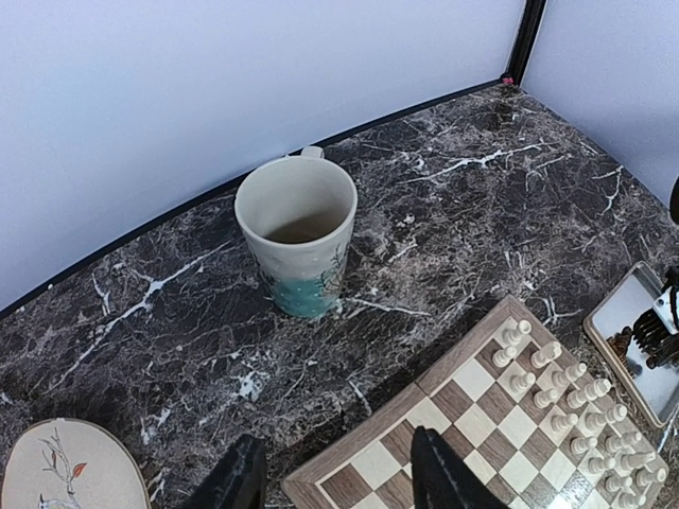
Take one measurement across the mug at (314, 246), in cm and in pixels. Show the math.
Real size ≈ 14.1 cm
Endpoints: (277, 159), (337, 299)
Size in the image = √((337 − 277)² + (299 − 159)²) = 152 px
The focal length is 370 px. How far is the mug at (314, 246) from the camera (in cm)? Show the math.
Distance from the camera = focal length × real size ÷ size in the image = 370 × 14.1 ÷ 152 = 34.3 cm
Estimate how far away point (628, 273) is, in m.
0.374
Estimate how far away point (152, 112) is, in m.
0.356
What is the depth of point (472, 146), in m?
0.515
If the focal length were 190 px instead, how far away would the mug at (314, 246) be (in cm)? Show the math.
Distance from the camera = focal length × real size ÷ size in the image = 190 × 14.1 ÷ 152 = 17.6 cm
